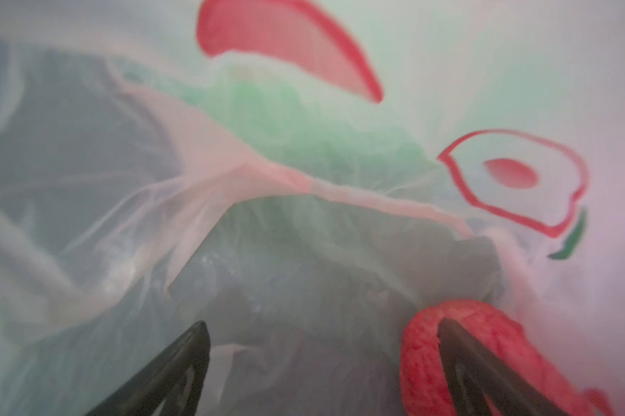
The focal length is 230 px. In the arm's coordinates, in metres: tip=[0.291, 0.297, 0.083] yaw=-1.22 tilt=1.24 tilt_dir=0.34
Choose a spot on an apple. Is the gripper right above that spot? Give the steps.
Apple: pixel (420, 345)
Where the gripper would land: (310, 379)
Error right in the picture ≈ 0.060 m
Error up in the picture ≈ 0.011 m
Picture right, in the arm's axes = (cos(yaw), sin(yaw)) = (cos(-1.22), sin(-1.22)) = (0.344, -0.939)
Picture up, in the arm's axes = (-sin(yaw), cos(yaw)) = (0.939, 0.344)
Move = error right * picture right + error up * picture up = 0.060 * (0.344, -0.939) + 0.011 * (0.939, 0.344) = (0.031, -0.053) m
Goal = tip + move = (0.291, 0.297) + (0.031, -0.053) = (0.322, 0.244) m
Length of the move = sqrt(0.031^2 + (-0.053)^2) = 0.061 m
Lined up (within 0.02 m)? 0.061 >= 0.02, so no
